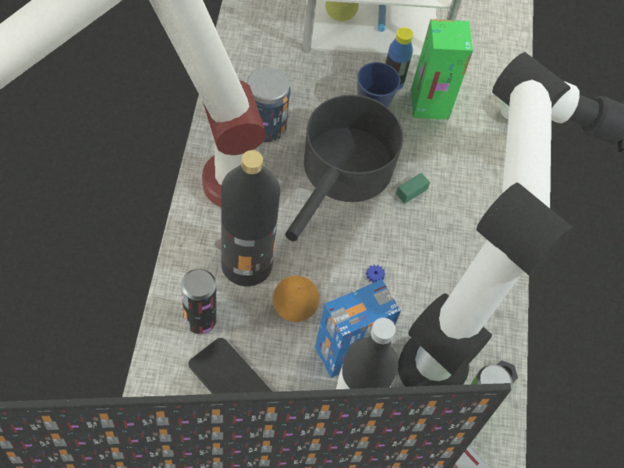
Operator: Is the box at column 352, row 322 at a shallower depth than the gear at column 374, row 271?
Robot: yes
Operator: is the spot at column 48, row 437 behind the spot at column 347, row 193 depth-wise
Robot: no
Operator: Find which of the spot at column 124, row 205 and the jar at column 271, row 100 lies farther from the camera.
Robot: the spot at column 124, row 205
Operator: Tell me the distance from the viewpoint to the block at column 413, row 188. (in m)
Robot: ~1.6 m
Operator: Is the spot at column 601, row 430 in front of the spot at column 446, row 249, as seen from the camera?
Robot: no
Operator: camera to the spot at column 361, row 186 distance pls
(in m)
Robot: ~1.6 m
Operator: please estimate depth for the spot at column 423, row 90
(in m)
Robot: ~1.7 m
